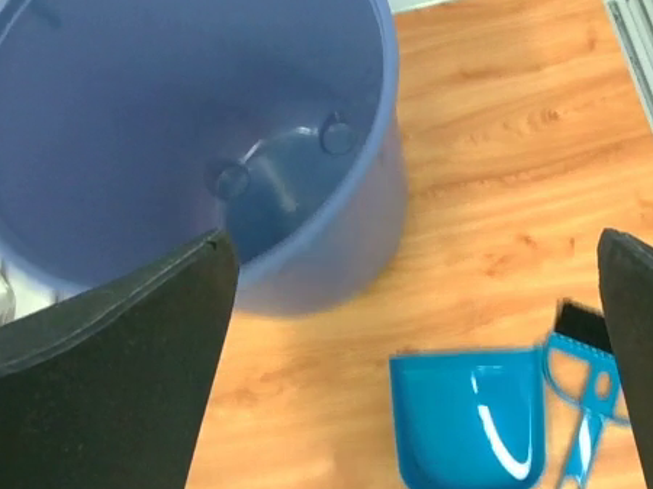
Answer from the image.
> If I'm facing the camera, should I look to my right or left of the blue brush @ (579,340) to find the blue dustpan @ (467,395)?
right
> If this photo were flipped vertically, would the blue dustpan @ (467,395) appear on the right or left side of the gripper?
right
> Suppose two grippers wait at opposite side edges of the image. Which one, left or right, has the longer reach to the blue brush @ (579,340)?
left
